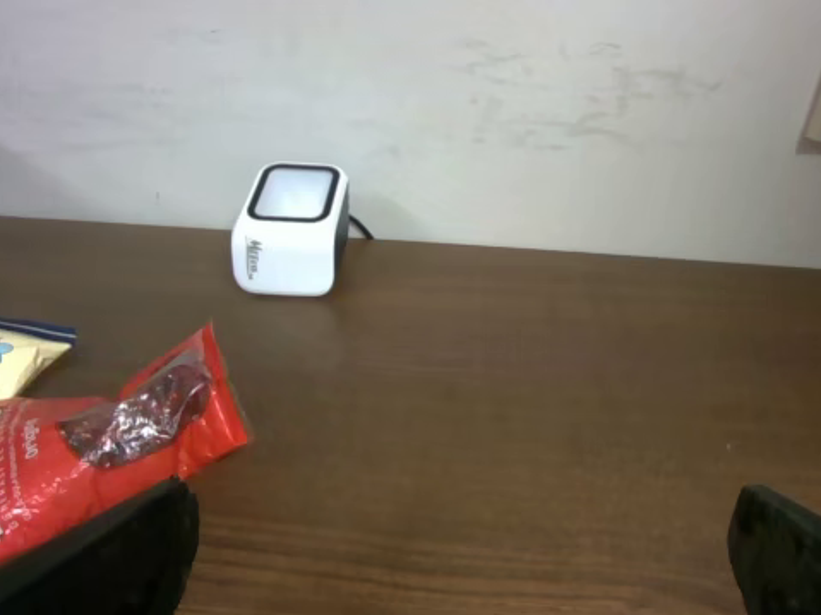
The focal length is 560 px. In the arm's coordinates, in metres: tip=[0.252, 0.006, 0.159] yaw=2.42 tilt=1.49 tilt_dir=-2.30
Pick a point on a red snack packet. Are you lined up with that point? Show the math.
Red snack packet: pixel (33, 463)
Where the gripper would land if lowered straight down: below the picture
Offset right in the picture ≈ -0.205 m
Offset up in the picture ≈ 0.131 m
Picture right, in the arm's axes = (cos(yaw), sin(yaw)) = (cos(2.42), sin(2.42)) = (-0.751, 0.661)
Picture up, in the arm's axes = (-sin(yaw), cos(yaw)) = (-0.661, -0.751)
Move = offset right × picture right + offset up × picture up = -0.205 × (-0.751, 0.661) + 0.131 × (-0.661, -0.751) = (0.067, -0.234) m
Goal = tip + move = (0.252, 0.006) + (0.067, -0.234) = (0.319, -0.228) m
Distance to move = √(0.067² + (-0.234)²) = 0.243 m
Lined up (within 0.02 m)? 0.243 ≥ 0.02, so no
